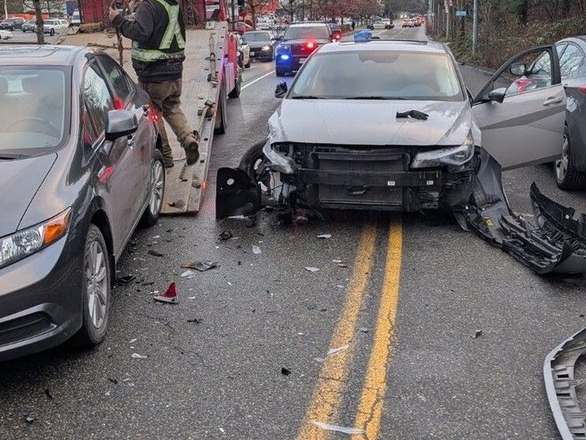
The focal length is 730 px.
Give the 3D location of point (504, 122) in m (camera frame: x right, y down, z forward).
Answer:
(2.16, -0.99, 7.34)

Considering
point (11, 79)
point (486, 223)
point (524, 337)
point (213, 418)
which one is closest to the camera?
point (213, 418)

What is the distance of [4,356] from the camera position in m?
3.42

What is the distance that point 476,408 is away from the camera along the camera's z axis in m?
3.40

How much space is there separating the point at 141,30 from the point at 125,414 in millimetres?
5109

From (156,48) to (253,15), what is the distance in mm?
47931

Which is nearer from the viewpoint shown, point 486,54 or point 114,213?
point 114,213

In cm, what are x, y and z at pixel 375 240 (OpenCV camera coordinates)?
(69, 17, 605)

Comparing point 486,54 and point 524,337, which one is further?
point 486,54

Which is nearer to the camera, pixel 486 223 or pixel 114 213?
pixel 114 213

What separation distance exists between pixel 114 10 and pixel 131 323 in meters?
4.41

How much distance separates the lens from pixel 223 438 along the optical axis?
10.6ft

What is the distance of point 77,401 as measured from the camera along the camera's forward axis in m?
3.59

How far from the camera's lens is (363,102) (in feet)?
21.8

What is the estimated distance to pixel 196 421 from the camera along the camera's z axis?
133 inches

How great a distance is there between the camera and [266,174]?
656 cm

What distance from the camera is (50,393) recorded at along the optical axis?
3.67 meters

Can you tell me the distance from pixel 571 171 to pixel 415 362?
169 inches

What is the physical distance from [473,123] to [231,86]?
31.7ft

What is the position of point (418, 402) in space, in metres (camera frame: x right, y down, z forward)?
(0.60, 0.87, 3.46)

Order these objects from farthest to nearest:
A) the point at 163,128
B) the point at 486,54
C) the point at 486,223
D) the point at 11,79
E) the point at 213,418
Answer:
the point at 486,54
the point at 163,128
the point at 486,223
the point at 11,79
the point at 213,418

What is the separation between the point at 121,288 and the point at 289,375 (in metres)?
1.76

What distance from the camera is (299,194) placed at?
237 inches
